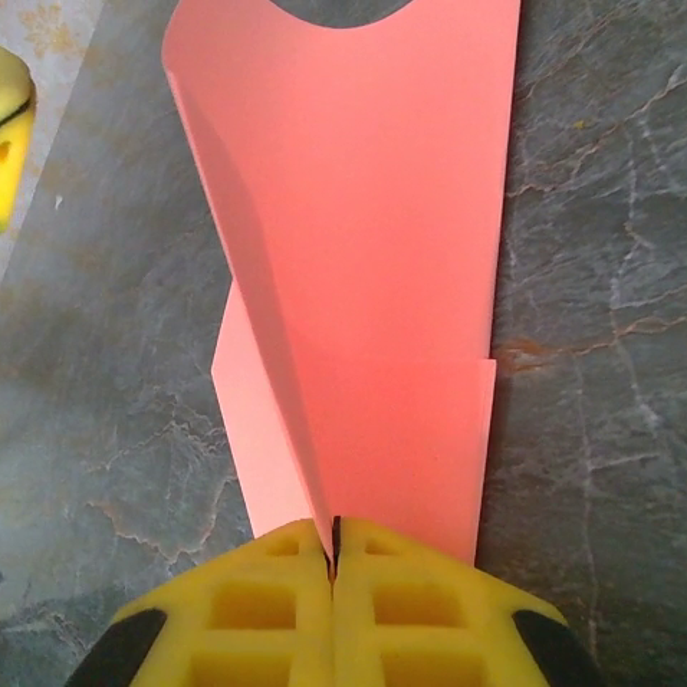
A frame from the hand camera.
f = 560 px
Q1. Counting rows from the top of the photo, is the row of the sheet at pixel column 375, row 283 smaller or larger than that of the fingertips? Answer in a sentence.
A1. The row number is smaller for the sheet at pixel column 375, row 283.

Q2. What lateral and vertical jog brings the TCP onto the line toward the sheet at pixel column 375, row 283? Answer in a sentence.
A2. The alignment correction needed for the sheet at pixel column 375, row 283 in the tool frame is 0.7cm to the right and 3.2cm up.

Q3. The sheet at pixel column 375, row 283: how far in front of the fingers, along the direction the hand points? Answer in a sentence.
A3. In the gripper's forward direction, the gap from the tips to the sheet at pixel column 375, row 283 measures 3.9cm.

